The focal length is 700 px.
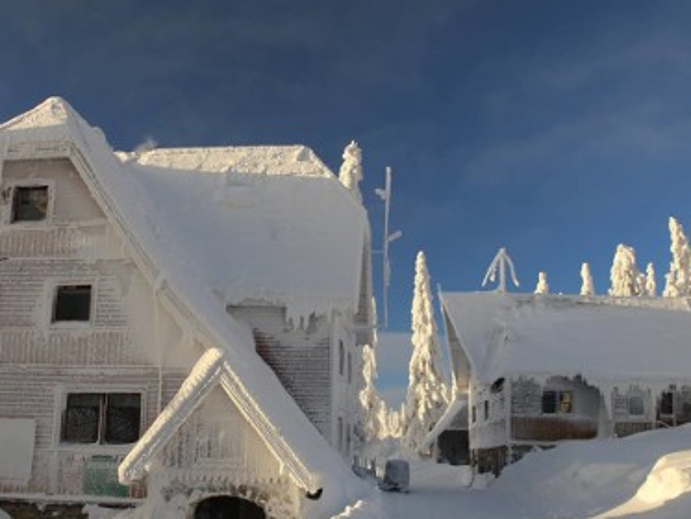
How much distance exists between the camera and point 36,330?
55.8 ft

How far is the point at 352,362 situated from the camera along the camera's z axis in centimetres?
2512

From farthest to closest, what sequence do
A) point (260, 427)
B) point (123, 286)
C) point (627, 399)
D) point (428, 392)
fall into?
point (428, 392), point (627, 399), point (123, 286), point (260, 427)

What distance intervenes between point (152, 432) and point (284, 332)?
6553mm

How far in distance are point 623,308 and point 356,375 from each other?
1718 centimetres

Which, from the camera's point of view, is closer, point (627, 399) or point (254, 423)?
point (254, 423)

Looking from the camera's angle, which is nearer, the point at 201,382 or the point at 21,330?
the point at 201,382

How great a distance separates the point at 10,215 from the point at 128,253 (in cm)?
361

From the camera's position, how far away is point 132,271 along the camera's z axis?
56.0 feet

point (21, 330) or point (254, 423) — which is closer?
point (254, 423)

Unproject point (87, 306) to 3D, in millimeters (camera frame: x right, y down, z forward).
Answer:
(-6503, 1196, 17343)

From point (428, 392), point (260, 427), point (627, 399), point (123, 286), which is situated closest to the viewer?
point (260, 427)

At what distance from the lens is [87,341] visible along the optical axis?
1682cm

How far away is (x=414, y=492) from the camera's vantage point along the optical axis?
28.2m

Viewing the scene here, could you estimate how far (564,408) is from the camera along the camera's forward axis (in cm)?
3278

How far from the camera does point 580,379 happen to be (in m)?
32.7

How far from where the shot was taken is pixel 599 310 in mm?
36184

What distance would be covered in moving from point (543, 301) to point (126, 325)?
2524cm

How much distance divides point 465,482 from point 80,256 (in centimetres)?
2754

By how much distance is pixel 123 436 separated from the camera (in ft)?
53.9

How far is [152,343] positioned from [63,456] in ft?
11.2

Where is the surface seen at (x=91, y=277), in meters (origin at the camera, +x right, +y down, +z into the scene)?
(-6.32, 0.44, 17.14)

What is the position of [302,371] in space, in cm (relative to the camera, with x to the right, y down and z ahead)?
(-124, 323, 1990)
